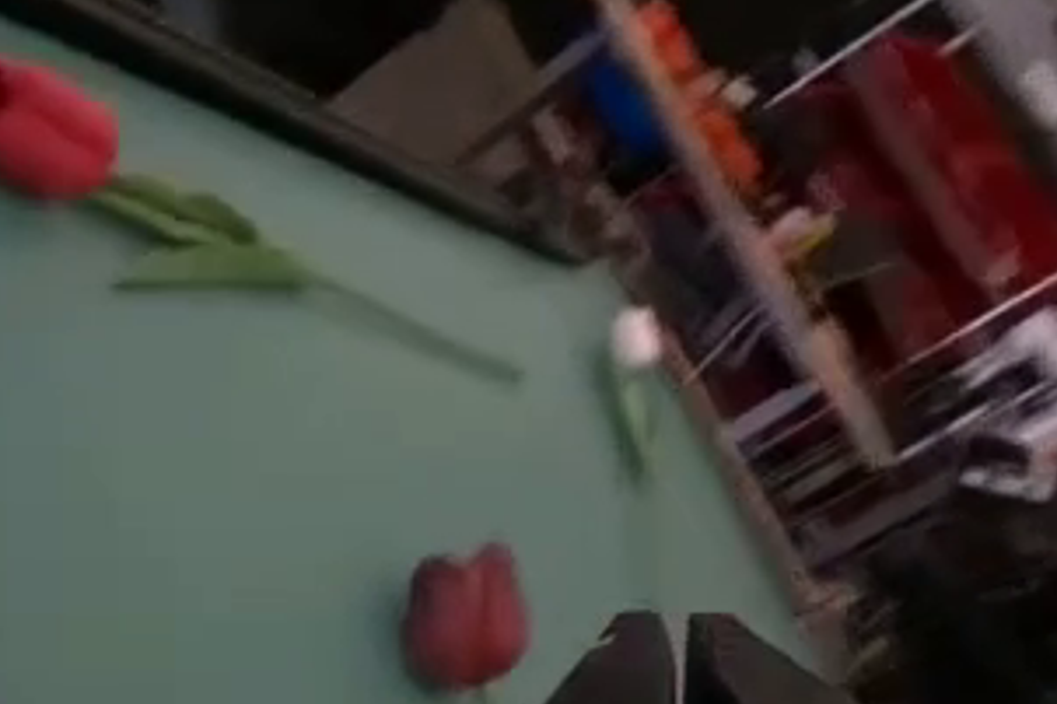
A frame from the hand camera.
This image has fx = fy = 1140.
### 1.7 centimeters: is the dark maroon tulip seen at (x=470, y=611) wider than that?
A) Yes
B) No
A

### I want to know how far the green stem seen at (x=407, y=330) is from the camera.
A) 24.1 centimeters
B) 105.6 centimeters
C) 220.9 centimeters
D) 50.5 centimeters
D

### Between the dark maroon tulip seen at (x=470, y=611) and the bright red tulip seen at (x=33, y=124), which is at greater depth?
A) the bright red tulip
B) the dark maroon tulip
B

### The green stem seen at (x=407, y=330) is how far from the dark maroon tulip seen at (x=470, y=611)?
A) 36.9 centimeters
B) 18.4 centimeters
B

